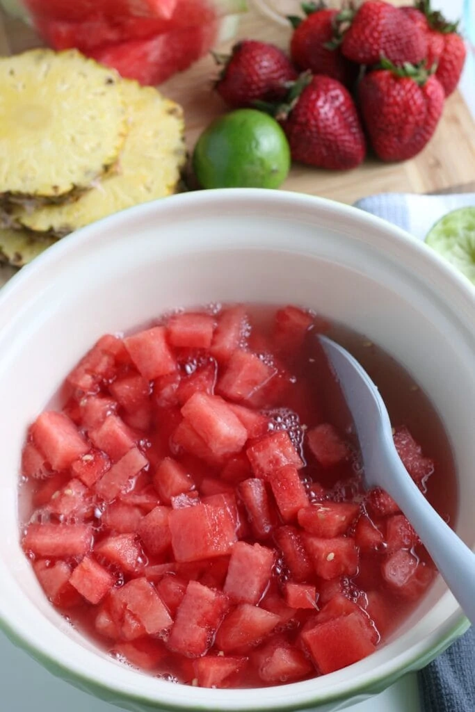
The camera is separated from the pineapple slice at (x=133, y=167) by 584 mm.
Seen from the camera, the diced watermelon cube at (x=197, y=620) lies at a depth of 437 mm.
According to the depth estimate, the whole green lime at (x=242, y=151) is 573 mm from the camera.
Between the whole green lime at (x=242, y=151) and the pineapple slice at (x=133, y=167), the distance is 57 mm.
